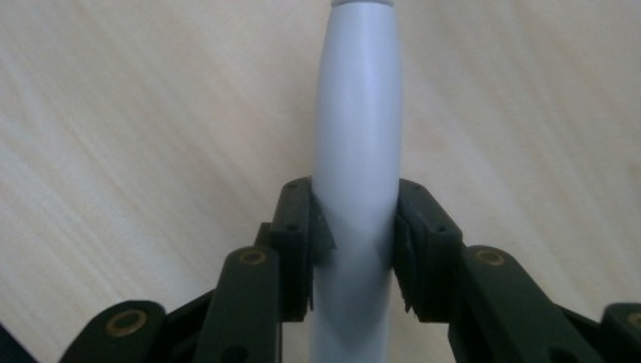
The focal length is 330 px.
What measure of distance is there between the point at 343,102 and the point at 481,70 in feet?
0.315

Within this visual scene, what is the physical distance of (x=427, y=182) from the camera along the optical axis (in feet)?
0.486

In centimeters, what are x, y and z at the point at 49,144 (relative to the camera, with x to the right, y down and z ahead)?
(-11.1, -1.5, 13.4)

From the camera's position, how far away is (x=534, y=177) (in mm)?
152

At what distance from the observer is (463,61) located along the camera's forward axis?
14.5 centimetres

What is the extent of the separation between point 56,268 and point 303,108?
4.90 inches

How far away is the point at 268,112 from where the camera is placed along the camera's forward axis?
5.51 inches

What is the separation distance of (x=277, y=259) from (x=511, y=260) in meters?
0.049

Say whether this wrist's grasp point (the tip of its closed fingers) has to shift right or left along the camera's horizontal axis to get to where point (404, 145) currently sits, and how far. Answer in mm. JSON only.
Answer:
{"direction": "right", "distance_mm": 29}

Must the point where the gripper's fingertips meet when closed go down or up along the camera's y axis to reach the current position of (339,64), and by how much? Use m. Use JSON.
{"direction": "up", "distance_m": 0.036}

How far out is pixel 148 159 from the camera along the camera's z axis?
0.137m

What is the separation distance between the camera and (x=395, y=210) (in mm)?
90

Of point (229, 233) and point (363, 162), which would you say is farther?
point (229, 233)

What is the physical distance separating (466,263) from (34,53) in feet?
0.564

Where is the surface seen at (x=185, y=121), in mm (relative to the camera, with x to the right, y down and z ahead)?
(-56, -25, 138)

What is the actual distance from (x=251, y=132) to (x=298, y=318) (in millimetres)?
87

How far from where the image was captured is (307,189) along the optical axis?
0.095 meters

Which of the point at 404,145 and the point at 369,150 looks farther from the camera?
the point at 404,145

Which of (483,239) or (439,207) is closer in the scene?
(439,207)

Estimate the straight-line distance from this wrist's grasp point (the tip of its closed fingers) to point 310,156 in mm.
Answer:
37

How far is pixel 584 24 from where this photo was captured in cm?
14.8

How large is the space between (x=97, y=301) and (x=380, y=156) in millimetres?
137

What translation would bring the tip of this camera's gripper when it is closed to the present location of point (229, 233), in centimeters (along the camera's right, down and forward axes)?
(-4.8, 1.6, 3.0)

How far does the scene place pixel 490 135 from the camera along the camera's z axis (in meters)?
0.149

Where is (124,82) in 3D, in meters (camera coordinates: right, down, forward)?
(-0.080, -0.041, 0.134)
